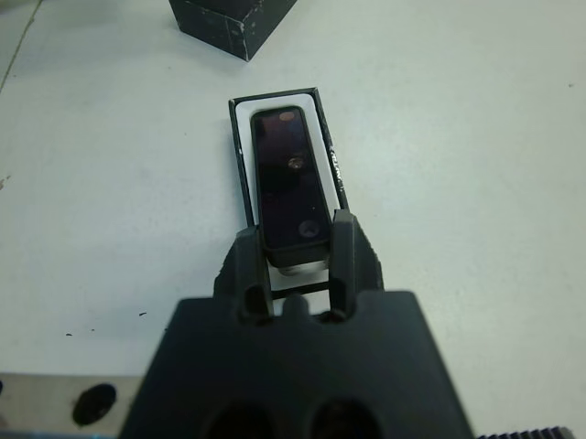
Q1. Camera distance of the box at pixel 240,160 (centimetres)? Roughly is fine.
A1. 14

